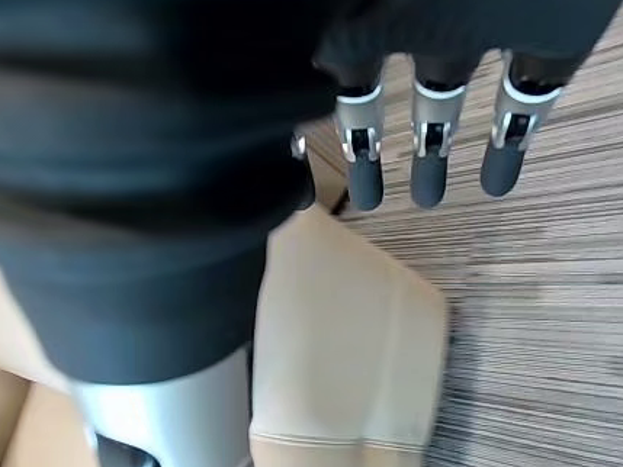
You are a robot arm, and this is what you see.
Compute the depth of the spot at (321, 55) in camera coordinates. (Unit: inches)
About 2.6in.
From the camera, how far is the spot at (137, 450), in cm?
It's 6.3cm away.
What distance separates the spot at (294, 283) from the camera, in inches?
18.1in or so.
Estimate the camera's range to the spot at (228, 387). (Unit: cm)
It's roughly 6.4cm from the lens.
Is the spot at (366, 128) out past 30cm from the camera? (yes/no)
no
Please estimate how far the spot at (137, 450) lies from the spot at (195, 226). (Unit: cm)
Approximately 3.6cm.
